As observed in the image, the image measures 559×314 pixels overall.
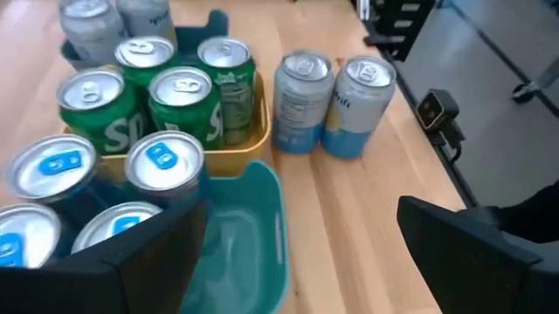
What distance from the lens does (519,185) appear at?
5.172ft

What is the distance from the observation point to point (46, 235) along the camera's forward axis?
0.165m

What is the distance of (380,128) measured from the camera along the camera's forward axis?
42.9 cm

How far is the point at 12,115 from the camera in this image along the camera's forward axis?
1.280 ft

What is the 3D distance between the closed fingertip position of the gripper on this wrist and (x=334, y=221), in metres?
0.236

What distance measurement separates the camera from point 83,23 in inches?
12.94

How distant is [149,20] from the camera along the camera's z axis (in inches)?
14.79

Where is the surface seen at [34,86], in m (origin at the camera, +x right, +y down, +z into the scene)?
(-0.376, -0.111, 0.425)

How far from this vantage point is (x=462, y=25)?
2661 mm

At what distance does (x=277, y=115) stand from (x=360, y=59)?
112mm

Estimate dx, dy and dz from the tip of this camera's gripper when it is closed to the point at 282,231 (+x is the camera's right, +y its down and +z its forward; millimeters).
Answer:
(-10, 43, 133)

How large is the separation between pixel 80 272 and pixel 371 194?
1.134 feet

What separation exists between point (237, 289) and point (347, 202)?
16.2 cm

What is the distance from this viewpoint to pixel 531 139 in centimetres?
180.8

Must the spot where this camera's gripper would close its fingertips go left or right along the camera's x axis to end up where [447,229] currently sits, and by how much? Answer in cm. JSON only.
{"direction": "right", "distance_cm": 3.7}

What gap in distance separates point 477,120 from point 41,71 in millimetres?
2216

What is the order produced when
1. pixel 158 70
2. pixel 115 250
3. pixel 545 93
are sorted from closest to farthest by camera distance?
1. pixel 115 250
2. pixel 158 70
3. pixel 545 93

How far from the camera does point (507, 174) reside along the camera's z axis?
5.308 feet

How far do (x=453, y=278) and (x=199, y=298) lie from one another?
0.832ft

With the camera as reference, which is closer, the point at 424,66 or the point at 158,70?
the point at 158,70

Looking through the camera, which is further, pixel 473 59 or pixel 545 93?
pixel 473 59

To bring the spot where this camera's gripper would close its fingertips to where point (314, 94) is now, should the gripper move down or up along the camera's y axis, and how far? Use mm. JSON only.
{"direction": "up", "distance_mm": 88}

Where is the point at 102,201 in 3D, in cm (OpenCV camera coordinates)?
(-13.5, 3.1, 21.2)

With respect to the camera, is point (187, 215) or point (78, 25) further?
point (78, 25)

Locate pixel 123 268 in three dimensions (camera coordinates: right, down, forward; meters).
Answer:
(-0.033, 0.022, 0.058)

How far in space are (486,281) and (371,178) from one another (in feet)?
1.029

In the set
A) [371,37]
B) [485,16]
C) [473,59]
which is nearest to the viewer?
[371,37]
